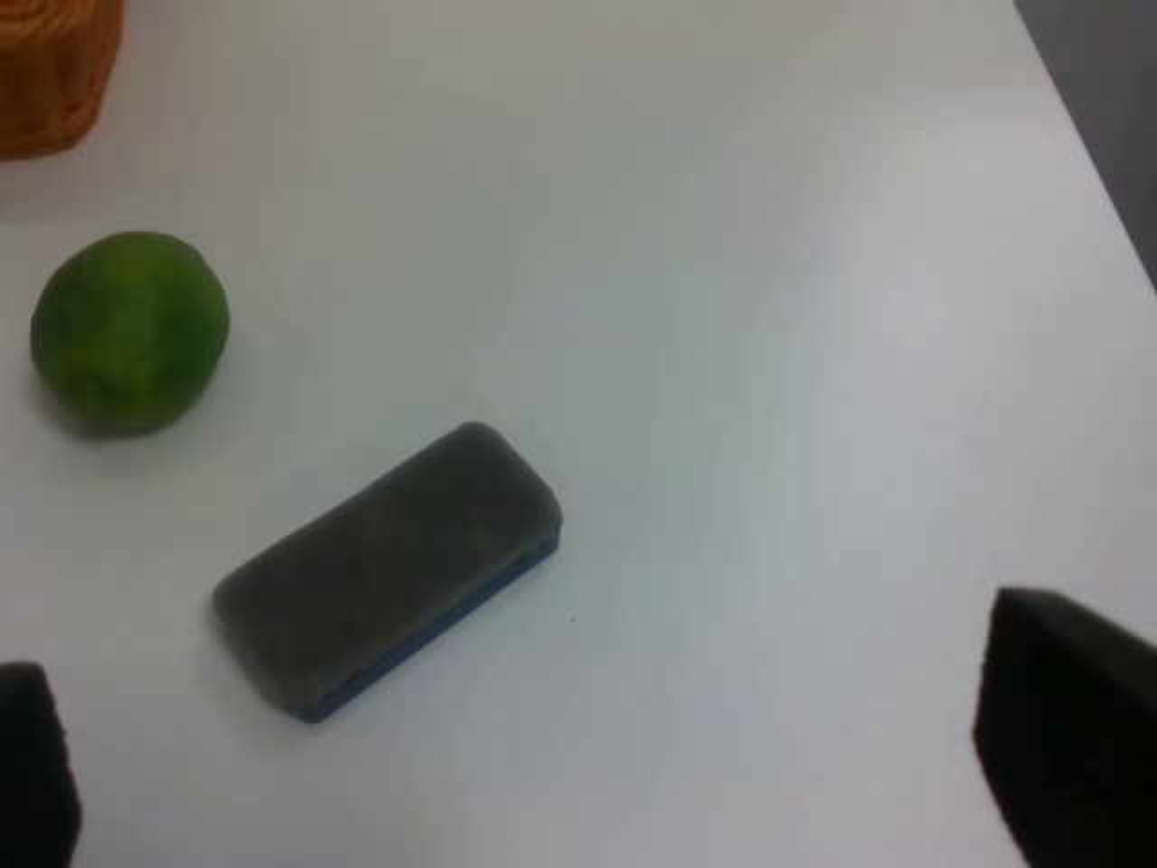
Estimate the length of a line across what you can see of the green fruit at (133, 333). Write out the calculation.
Actual span ≈ 5.2 cm
Endpoints: (72, 259), (191, 404)
Span in pixels = √((191 − 72)² + (404 − 259)²) = 188 px
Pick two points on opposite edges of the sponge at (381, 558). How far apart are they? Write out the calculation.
Actual span ≈ 4.6 cm
Endpoints: (342, 505), (437, 635)
Span in pixels = √((437 − 342)² + (635 − 505)²) = 161 px
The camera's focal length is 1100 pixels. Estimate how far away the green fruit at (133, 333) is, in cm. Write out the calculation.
Distance = focal length × actual span / span in pixels = 1100 × 5.2 / 188 = 30.4 cm
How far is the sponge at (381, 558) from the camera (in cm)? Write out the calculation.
Distance = focal length × actual span / span in pixels = 1100 × 4.6 / 161 = 31.4 cm
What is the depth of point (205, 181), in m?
0.383
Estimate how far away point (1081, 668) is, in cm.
9.8
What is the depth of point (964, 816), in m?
0.323
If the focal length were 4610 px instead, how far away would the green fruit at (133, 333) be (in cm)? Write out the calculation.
Distance = focal length × actual span / span in pixels = 4610 × 5.2 / 188 = 127.5 cm
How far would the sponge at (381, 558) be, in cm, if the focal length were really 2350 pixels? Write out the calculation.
Distance = focal length × actual span / span in pixels = 2350 × 4.6 / 161 = 67.1 cm
